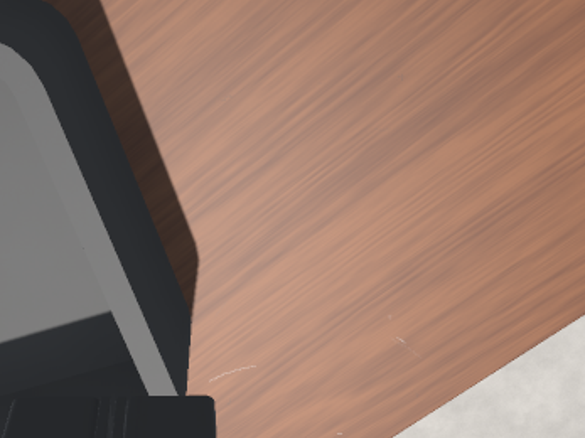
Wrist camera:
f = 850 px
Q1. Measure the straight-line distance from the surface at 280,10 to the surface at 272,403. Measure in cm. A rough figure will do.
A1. Somewhere around 13 cm.

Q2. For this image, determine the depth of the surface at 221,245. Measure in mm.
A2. Looks like 267 mm.

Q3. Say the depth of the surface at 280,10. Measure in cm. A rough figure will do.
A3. The surface at 280,10 sits about 24 cm away.

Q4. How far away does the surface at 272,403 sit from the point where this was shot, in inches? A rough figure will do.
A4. Maybe 12 in.

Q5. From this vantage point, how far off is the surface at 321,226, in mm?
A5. The camera is 267 mm from the surface at 321,226.

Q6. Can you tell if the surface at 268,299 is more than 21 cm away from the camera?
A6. yes

